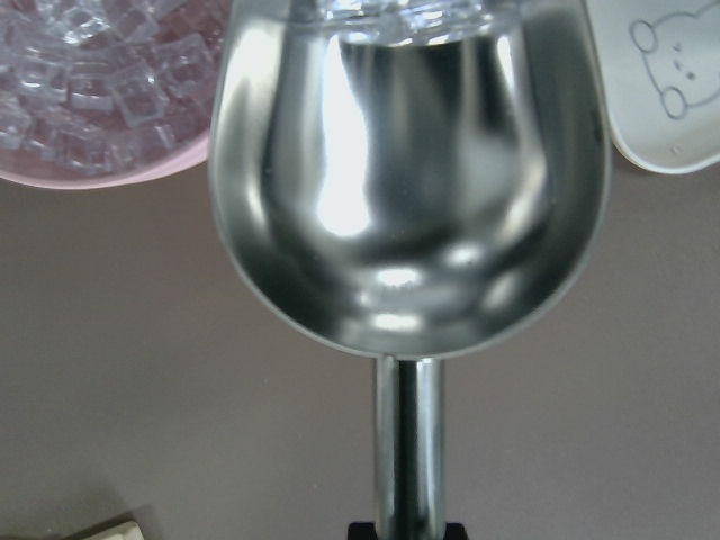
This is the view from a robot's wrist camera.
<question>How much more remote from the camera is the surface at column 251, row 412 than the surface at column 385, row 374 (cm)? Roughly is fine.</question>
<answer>20 centimetres</answer>
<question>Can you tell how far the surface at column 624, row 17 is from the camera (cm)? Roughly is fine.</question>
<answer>29 centimetres</answer>
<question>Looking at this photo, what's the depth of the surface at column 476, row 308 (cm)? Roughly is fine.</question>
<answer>15 centimetres</answer>
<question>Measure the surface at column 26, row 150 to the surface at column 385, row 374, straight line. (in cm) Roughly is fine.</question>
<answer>21 centimetres</answer>
